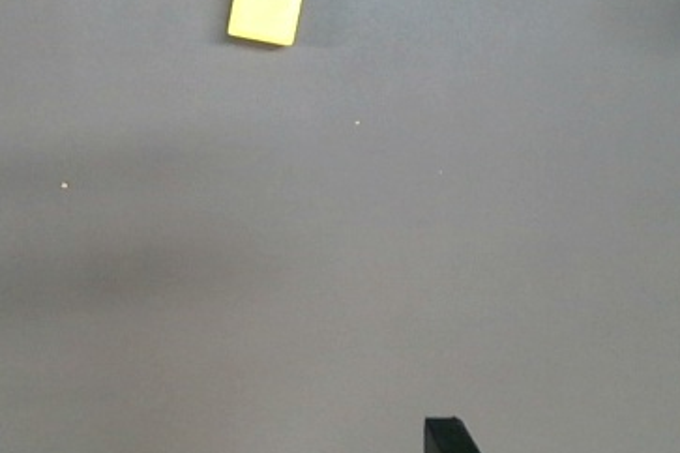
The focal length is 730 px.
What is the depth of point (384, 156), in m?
0.603
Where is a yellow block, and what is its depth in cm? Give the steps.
Location: (265, 12)
Endpoints: (232, 1), (299, 13)
Size in pixels = √((299 − 232)² + (13 − 1)²) = 68 px
Real size ≈ 5.0 cm
Depth = focal length × real size ÷ size in pixels = 730 × 5.0 ÷ 68 = 53.7 cm
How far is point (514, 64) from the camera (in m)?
0.594
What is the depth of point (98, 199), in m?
0.599
